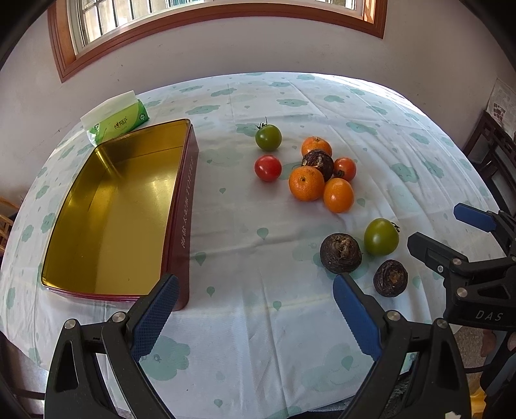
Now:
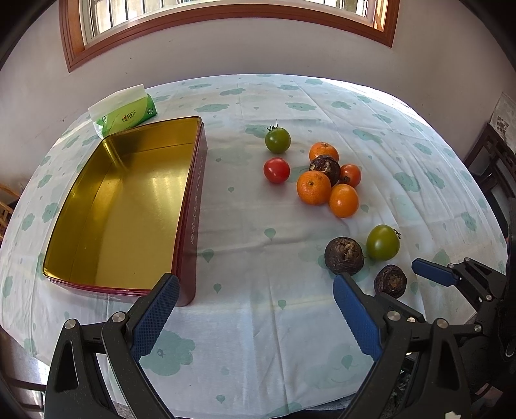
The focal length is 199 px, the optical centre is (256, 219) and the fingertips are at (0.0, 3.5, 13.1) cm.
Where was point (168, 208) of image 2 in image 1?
[159, 213]
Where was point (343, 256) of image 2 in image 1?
[339, 253]
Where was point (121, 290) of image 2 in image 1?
[117, 297]
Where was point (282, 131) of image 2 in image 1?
[272, 128]
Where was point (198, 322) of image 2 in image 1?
[192, 326]
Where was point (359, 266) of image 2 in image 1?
[357, 262]
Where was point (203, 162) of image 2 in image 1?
[193, 165]
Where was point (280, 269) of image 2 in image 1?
[273, 270]
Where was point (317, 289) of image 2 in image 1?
[312, 289]
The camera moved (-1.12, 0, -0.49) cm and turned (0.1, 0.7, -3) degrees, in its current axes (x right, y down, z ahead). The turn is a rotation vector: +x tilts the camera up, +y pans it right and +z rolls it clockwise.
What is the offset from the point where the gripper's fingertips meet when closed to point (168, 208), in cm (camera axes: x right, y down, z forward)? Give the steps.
Match in image 1: (159, 213)
Lens distortion: too large to triangulate
Depth ~ 21.5 cm
Right of the camera ~ -10.2 cm
Down from the camera ~ -1.2 cm
From the fingertips = (right, down, depth) - fingertips = (-10.2, -1.2, 21.5) - (0.0, 3.5, 13.1) = (-10.2, -4.7, 8.4) cm
Would the fingertips close on that exact spot? no
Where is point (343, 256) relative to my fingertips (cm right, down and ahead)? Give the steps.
Match in image 1: (339, 253)
Lens distortion: too large to triangulate
Depth ~ 16.2 cm
Right of the camera ~ 7.7 cm
Down from the camera ~ 3.3 cm
From the fingertips = (right, down, depth) - fingertips = (7.7, 3.3, 16.2) - (0.0, 3.5, 13.1) = (7.7, -0.2, 3.1) cm
Would the fingertips close on that exact spot? no
